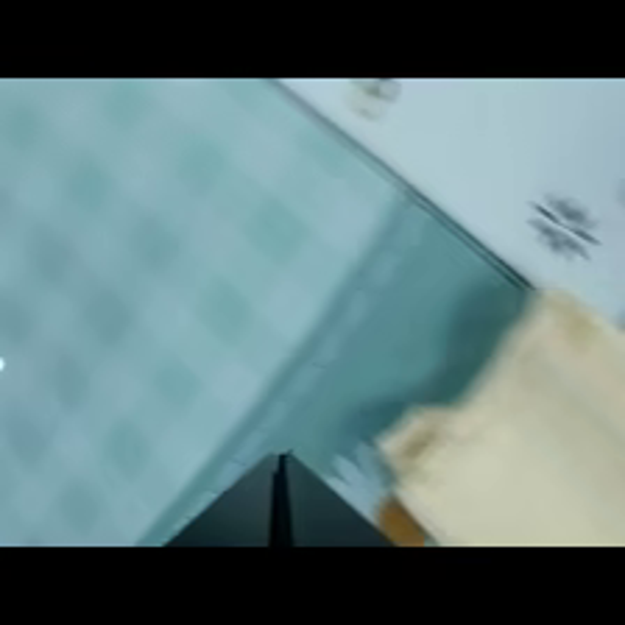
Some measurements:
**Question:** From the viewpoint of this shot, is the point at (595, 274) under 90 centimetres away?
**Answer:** Yes.

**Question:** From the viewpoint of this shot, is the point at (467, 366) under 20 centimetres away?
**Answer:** No.

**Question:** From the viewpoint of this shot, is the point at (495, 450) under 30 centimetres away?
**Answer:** No.

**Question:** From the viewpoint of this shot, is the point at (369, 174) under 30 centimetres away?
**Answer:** No.

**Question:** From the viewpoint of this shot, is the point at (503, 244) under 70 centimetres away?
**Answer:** Yes.

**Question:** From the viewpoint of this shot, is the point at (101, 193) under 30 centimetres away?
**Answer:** No.

